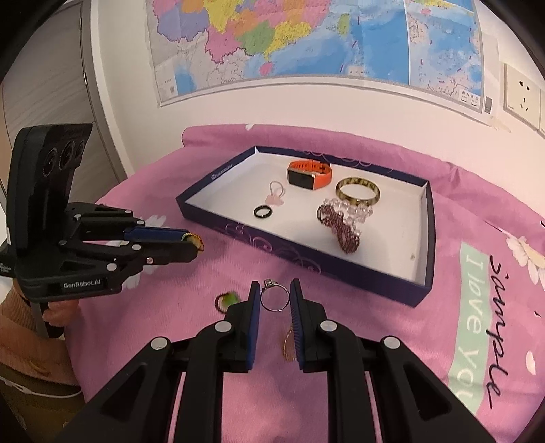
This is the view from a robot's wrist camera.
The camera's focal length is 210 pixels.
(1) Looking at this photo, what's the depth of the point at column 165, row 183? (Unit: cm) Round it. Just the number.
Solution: 37
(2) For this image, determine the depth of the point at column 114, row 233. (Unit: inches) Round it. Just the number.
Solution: 6
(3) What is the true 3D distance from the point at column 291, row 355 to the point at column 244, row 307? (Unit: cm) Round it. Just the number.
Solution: 7
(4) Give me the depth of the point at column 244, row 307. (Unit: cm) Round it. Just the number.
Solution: 9
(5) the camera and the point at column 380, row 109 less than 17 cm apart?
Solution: No
